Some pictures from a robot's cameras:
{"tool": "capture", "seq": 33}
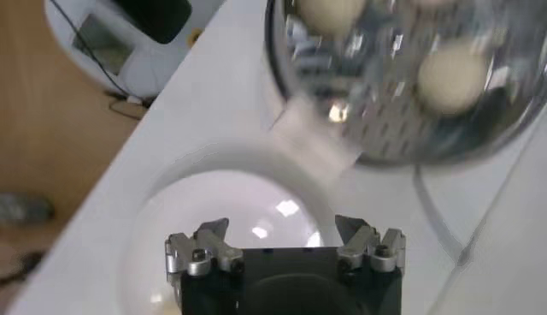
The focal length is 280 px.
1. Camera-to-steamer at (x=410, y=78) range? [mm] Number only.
337
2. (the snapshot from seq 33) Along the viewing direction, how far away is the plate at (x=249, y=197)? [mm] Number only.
444
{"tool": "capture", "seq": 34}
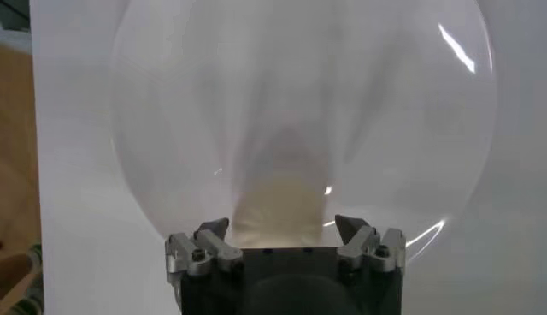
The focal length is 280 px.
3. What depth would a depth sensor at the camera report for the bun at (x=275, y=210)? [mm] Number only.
261
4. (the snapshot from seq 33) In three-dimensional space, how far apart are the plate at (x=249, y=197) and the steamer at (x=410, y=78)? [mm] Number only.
278
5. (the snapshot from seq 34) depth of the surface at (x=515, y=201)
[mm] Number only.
277
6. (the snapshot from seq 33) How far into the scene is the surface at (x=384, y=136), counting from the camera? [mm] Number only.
335
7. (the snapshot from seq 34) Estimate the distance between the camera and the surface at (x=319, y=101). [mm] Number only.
250
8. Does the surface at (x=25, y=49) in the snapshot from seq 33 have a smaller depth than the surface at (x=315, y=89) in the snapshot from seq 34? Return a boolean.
false
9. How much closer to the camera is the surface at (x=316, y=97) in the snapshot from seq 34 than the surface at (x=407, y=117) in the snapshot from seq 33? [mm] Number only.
89
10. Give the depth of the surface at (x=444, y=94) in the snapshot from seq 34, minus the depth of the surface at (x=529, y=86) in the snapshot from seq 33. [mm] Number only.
-47
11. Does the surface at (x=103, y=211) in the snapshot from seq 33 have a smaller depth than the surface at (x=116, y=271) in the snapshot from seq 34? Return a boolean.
false
